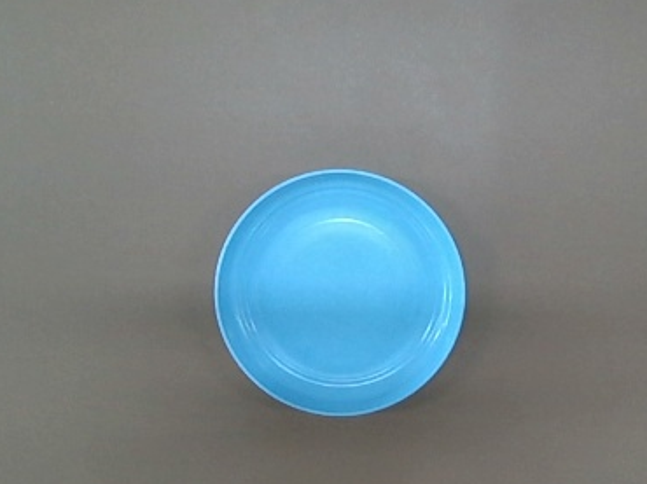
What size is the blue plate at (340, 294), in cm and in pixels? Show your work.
Actual size ≈ 19.7 cm
Edge pixels: (214, 293), (466, 293)
Size in the image = 466 − 214 = 252 px
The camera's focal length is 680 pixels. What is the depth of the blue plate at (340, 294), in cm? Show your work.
Depth = focal length × actual size / size in the image = 680 × 19.7 / 252 = 53.2 cm
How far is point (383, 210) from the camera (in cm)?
54.0
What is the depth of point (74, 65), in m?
0.529
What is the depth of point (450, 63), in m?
0.537
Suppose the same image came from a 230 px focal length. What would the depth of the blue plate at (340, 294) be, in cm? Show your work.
Depth = focal length × actual size / size in the image = 230 × 19.7 / 252 = 18.0 cm
